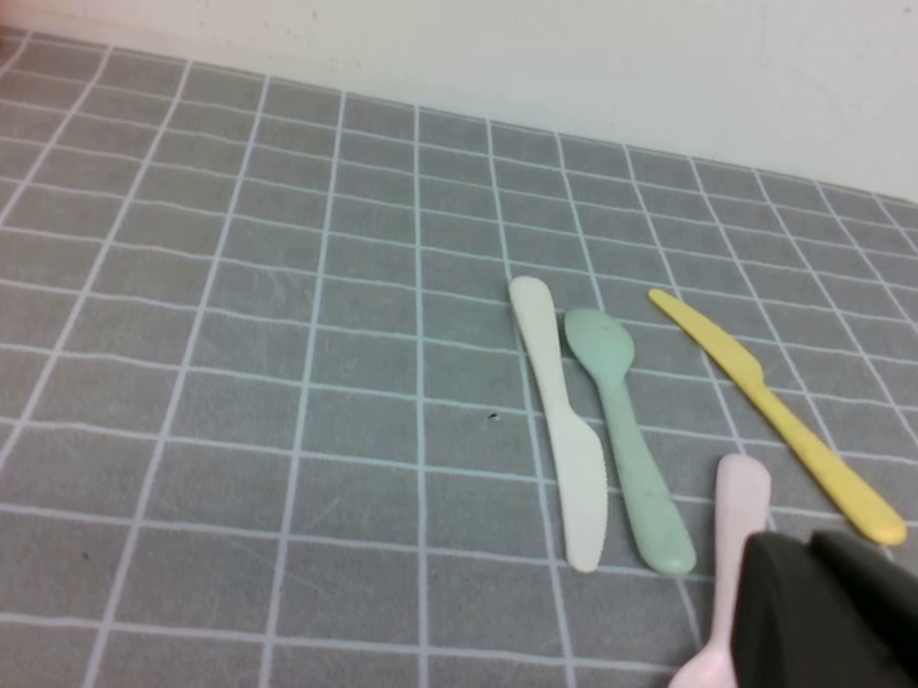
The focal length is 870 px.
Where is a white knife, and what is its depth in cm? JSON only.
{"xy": [560, 419], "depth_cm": 38.7}
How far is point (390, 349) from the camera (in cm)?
40.2
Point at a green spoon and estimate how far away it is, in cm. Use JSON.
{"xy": [630, 437], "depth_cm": 39.0}
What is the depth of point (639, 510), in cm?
35.7
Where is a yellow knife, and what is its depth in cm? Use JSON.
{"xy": [775, 413], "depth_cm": 42.6}
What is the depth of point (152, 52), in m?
0.563
